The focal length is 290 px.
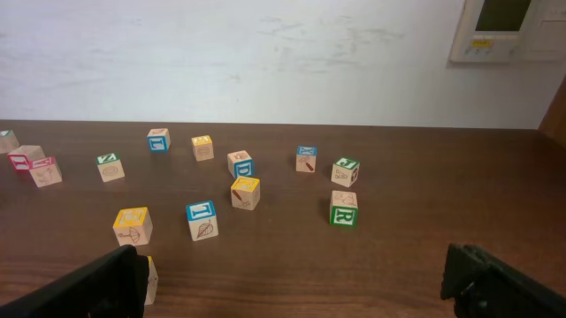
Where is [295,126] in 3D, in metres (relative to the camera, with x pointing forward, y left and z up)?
(0.623, -0.033, 0.068)

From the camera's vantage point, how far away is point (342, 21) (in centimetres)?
53.1

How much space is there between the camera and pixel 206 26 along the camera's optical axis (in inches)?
21.02

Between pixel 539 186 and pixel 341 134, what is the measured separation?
12.86 inches

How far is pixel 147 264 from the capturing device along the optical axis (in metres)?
0.09

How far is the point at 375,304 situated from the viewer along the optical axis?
0.27 m

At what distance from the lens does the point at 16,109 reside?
61.6cm

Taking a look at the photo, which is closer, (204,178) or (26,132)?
(204,178)

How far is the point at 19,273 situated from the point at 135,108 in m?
0.40

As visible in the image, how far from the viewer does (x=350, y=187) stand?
42.9 cm

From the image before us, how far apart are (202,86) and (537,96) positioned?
0.71 meters

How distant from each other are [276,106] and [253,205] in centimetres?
29.2

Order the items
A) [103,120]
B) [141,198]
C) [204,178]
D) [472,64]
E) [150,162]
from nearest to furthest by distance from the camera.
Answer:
[141,198] → [204,178] → [150,162] → [472,64] → [103,120]

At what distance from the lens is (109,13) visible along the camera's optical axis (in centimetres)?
52.3

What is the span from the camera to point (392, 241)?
33.5 centimetres

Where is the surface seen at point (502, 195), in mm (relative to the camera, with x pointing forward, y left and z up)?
(416, -325, -55)

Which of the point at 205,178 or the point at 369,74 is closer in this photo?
the point at 205,178

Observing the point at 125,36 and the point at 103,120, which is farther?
the point at 103,120

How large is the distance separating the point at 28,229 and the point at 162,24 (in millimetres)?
395

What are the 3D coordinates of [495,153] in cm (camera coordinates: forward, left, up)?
(53.1, -40.2, 0.9)

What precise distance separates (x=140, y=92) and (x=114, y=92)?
0.05 meters

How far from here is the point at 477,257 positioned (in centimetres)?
7.6

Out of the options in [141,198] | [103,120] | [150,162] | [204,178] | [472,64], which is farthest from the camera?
[103,120]
